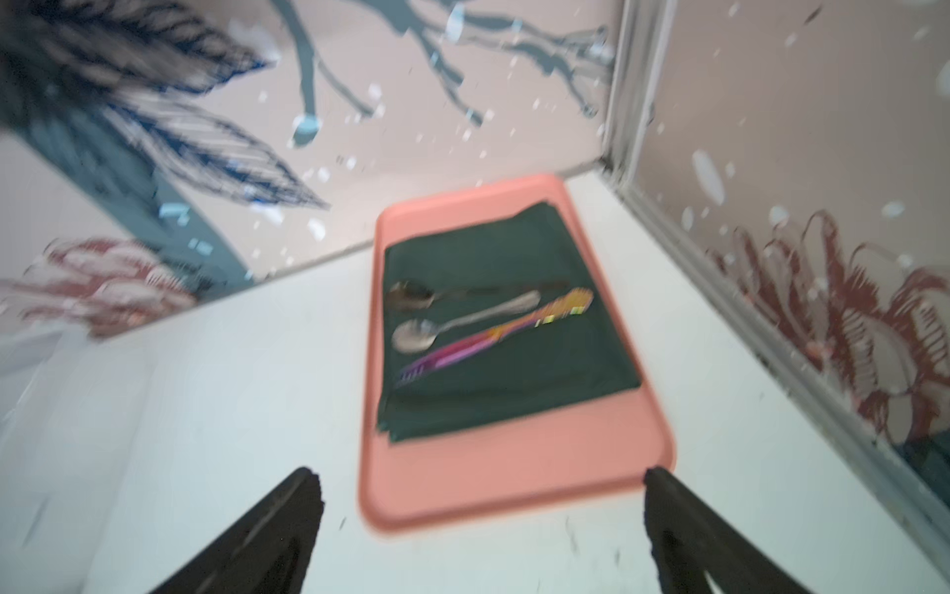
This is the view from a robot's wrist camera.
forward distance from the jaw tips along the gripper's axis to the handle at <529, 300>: 0.271 meters
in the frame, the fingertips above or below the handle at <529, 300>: Below
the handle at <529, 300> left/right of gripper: Right
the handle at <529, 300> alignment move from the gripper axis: 0.061 meters right / 0.084 meters down
